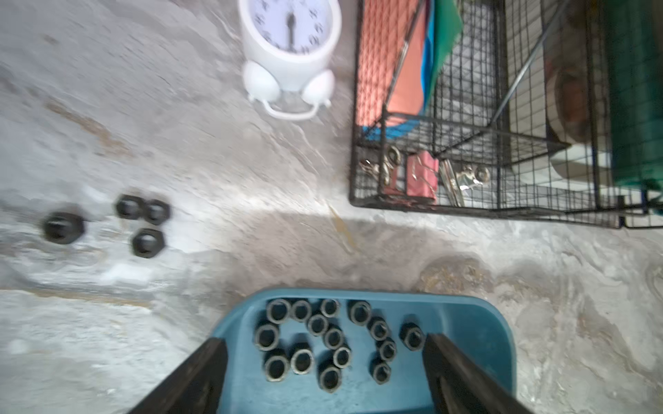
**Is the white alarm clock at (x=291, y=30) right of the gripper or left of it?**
Left

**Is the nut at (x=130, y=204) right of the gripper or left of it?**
Left

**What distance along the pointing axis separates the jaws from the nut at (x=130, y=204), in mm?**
108mm

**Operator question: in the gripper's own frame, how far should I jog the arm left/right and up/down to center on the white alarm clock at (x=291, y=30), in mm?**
29mm left, 128mm up

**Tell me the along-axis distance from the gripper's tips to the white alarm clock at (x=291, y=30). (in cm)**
18.3cm

